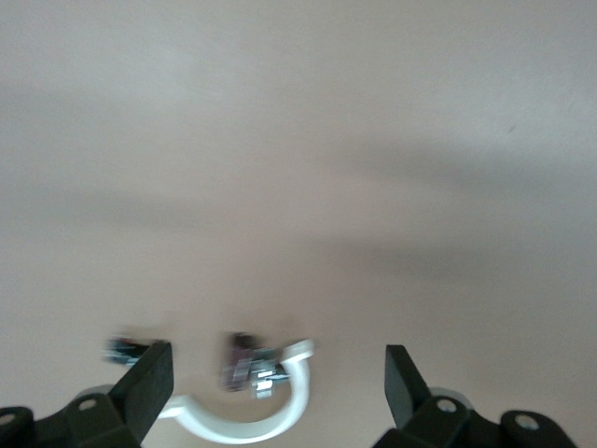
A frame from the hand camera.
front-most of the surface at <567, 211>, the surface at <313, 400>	the surface at <567, 211>
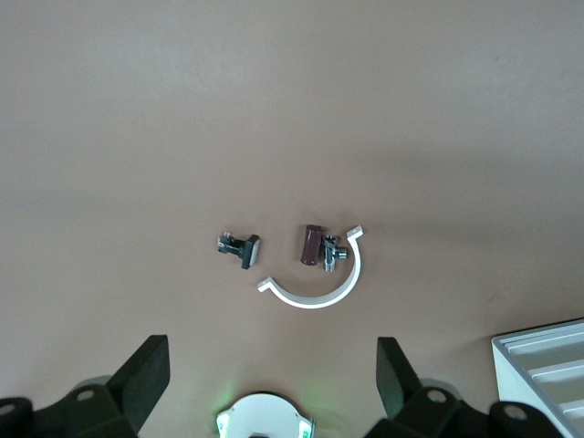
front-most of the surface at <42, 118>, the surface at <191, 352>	the surface at <42, 118>
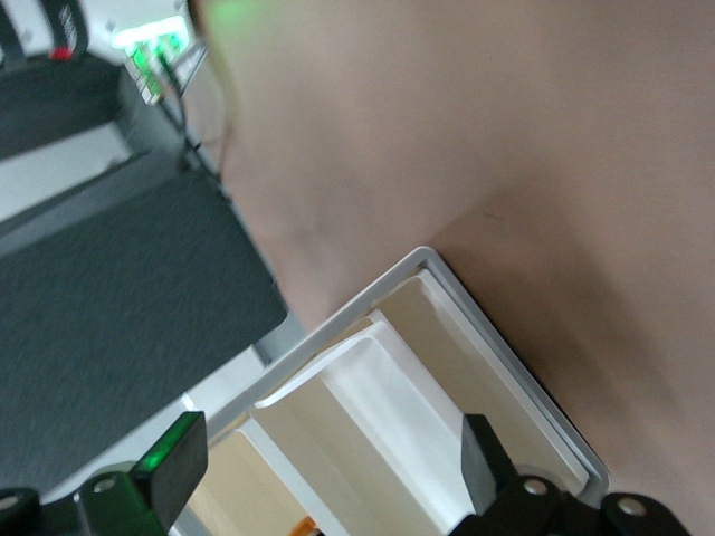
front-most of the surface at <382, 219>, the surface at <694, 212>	the surface at <694, 212>
